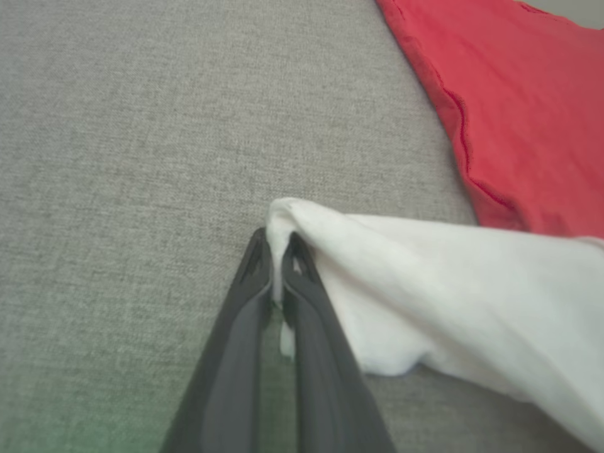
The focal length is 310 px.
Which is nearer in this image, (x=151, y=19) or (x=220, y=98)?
(x=220, y=98)

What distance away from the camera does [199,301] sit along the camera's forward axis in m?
0.087

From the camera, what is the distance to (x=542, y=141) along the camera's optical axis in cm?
15.2

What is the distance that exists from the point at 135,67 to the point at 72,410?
5.28 inches

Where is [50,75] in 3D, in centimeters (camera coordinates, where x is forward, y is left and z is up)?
(11.7, 10.9, 6.5)

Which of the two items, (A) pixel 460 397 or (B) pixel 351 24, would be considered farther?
(B) pixel 351 24

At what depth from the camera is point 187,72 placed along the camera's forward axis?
13.3 centimetres

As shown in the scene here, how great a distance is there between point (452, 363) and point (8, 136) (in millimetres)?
165

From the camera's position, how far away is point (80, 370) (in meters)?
0.073

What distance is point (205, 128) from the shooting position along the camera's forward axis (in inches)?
4.63

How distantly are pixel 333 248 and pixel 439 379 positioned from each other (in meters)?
0.048

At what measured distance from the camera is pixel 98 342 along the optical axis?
7.7 cm

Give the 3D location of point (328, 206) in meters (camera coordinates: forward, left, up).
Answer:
(0.111, -0.009, 0.007)

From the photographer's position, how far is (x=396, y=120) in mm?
142

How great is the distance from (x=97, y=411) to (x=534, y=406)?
4.68 inches

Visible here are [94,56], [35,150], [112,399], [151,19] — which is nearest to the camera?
[112,399]

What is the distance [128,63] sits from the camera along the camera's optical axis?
129 millimetres

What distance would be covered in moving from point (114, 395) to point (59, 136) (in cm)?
9.3

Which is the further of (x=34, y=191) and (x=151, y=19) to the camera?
(x=151, y=19)

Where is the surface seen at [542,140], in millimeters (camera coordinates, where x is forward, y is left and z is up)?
(152, -111, 40)

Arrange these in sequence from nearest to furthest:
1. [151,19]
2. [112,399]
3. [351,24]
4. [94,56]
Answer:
[112,399]
[94,56]
[151,19]
[351,24]

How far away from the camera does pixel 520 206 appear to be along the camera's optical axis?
4.73 inches

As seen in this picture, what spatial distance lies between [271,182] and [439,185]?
6.6 cm
